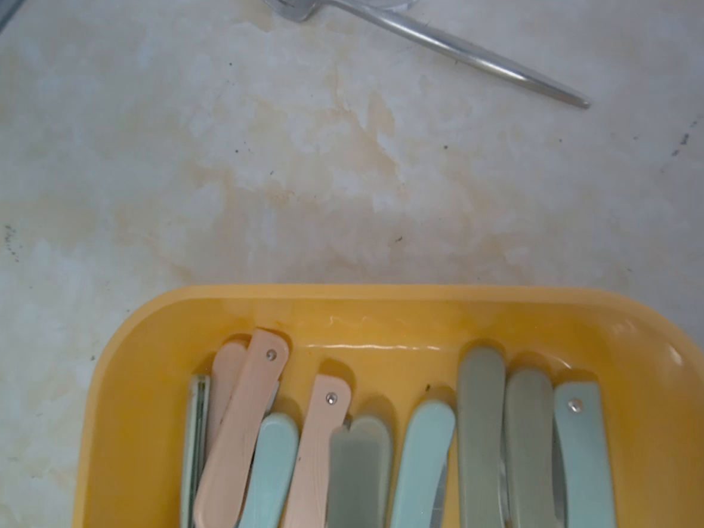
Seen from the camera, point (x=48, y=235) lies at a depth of 27 centimetres.
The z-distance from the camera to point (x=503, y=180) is 22 centimetres.
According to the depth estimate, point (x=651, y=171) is 21 centimetres from the camera.
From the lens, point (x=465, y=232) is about 22 centimetres away.
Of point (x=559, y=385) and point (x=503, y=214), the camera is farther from point (x=503, y=214).
